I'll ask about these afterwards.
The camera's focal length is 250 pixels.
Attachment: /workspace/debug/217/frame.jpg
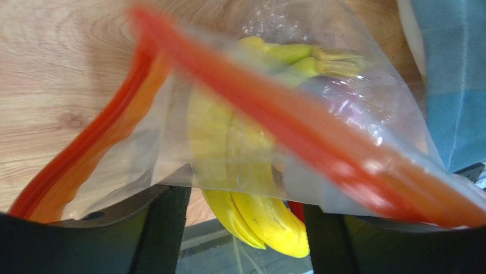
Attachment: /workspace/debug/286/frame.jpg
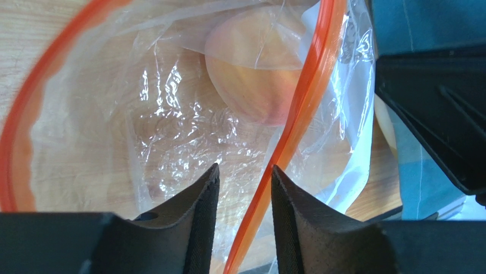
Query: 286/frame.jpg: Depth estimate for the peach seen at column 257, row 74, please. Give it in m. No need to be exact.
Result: That's 0.17 meters.
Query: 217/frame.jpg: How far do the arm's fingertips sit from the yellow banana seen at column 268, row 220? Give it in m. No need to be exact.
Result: Around 0.03 meters, I'd say.
